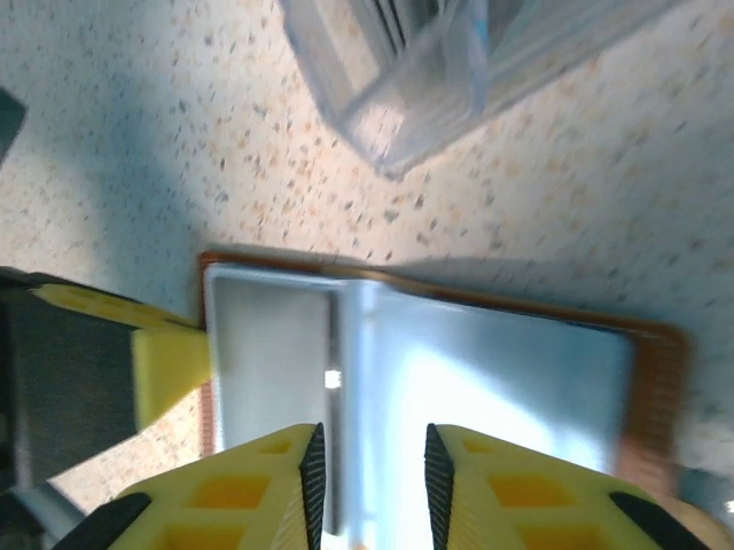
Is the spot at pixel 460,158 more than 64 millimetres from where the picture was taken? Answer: yes
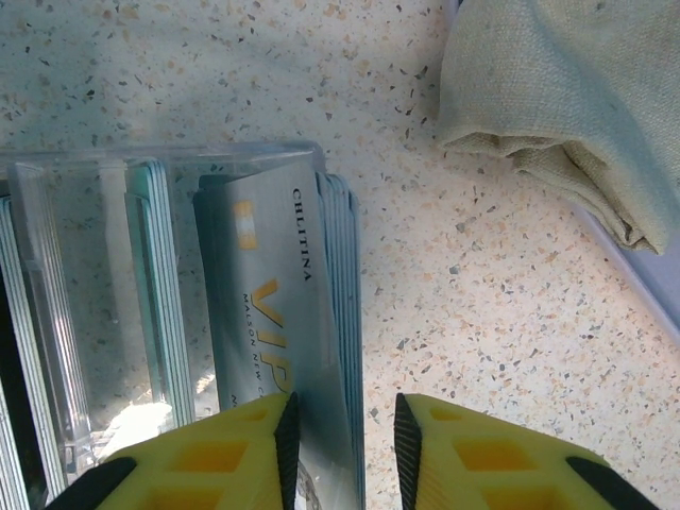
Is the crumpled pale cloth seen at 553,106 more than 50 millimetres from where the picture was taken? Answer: yes
